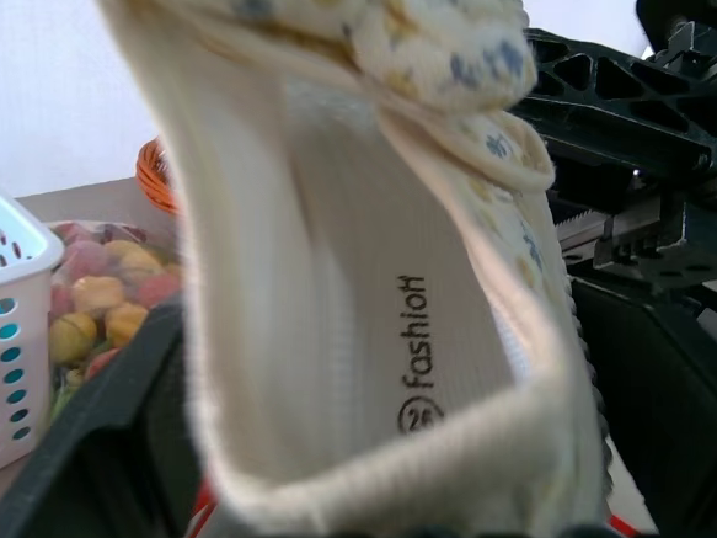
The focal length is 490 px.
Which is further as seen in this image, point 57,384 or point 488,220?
point 57,384

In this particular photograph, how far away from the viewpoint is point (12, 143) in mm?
597

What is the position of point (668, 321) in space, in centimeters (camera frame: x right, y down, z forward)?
(4.6, 0.8, 7.0)

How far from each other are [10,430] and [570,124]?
0.288 metres

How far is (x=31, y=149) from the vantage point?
2.022 feet

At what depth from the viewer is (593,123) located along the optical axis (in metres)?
0.097

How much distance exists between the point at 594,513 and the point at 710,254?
6.7 cm

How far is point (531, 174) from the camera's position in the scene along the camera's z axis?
8.1 cm

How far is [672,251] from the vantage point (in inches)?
4.14

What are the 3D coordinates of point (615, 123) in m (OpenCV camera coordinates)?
(0.052, -0.029, 0.096)

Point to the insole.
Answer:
(378, 342)

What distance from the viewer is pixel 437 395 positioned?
8.0 centimetres

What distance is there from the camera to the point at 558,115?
9.6cm

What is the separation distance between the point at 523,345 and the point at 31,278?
219mm

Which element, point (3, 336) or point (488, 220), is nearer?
point (488, 220)

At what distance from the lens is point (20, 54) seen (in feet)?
1.846

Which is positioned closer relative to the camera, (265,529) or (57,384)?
(265,529)
